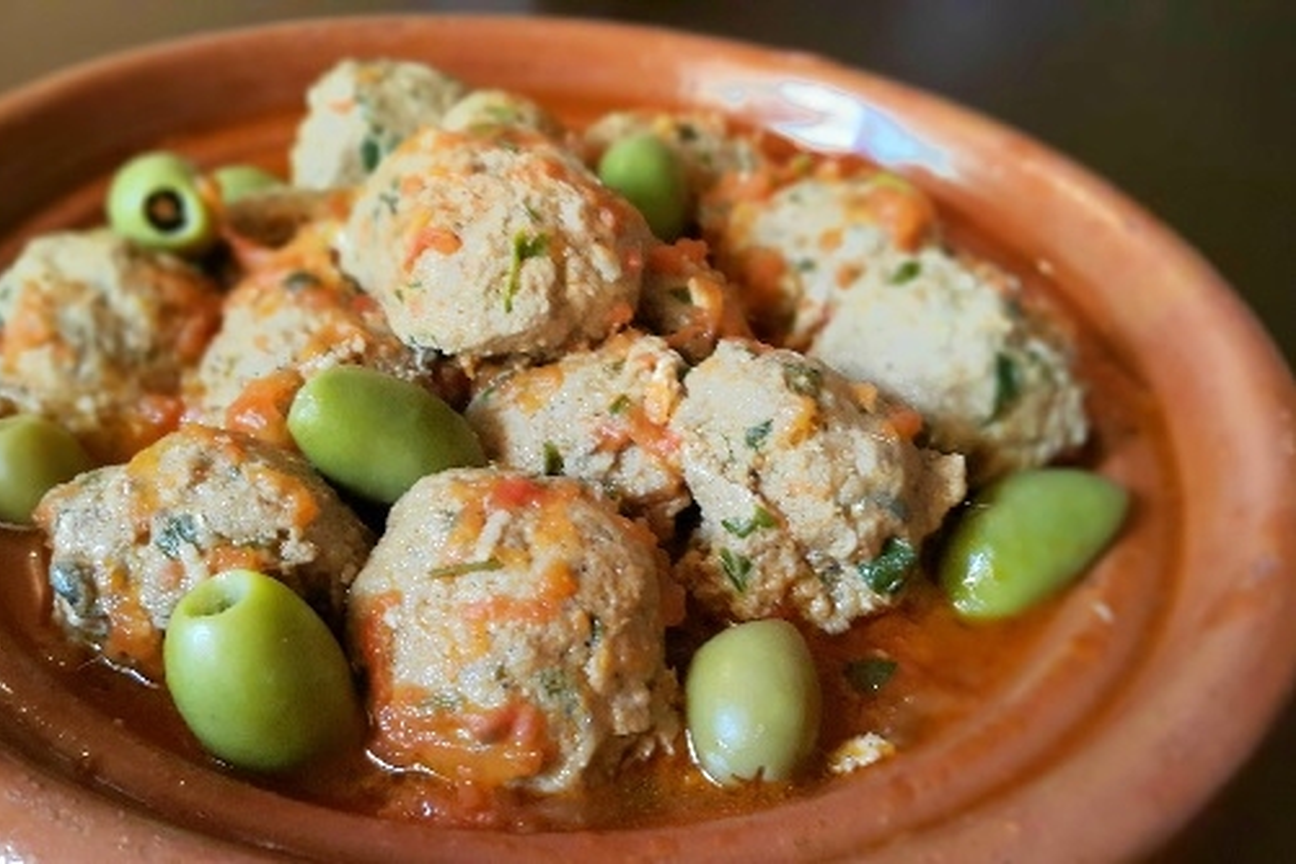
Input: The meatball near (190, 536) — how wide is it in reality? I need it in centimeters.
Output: Something like 3.8 centimeters.
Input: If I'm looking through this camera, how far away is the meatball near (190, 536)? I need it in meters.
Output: Roughly 0.261 meters from the viewpoint.
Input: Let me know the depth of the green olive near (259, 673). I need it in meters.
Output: Somewhere near 0.245 meters.
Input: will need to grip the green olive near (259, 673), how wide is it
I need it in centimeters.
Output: 2.0 centimeters wide.
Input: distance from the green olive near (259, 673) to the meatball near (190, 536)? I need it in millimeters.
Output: Looks like 25 millimeters.
